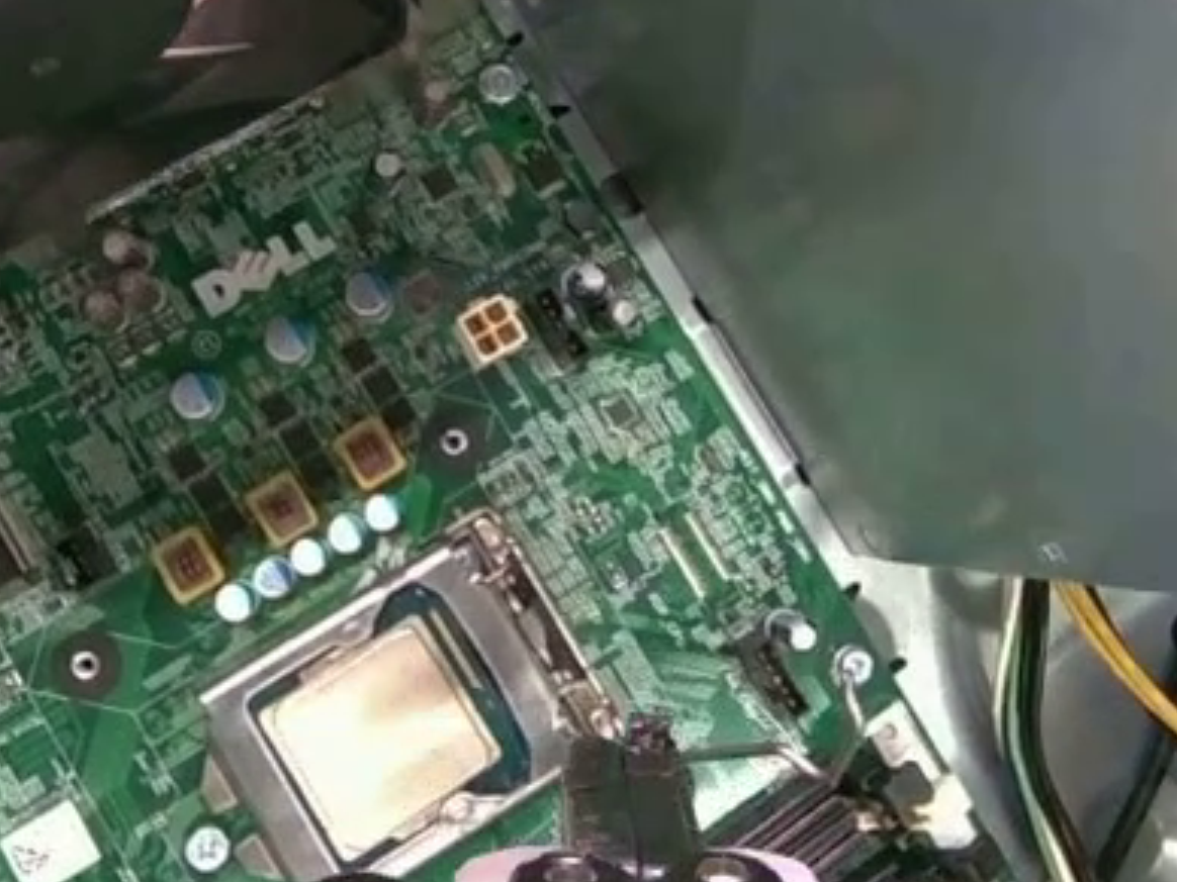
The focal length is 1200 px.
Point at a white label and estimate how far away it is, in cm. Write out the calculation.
Pixel: (50, 847)
Edges: (15, 872), (87, 827)
Apparent span = √((87 − 15)² + (872 − 827)²) = 85 px
True span ≈ 1.4 cm
Depth = focal length × true span ÷ apparent span = 1200 × 1.4 ÷ 85 = 19.8 cm
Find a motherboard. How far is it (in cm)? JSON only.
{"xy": [198, 565], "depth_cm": 20.8}
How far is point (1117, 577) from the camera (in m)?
0.159
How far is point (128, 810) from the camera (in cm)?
20.7
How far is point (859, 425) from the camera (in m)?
0.208
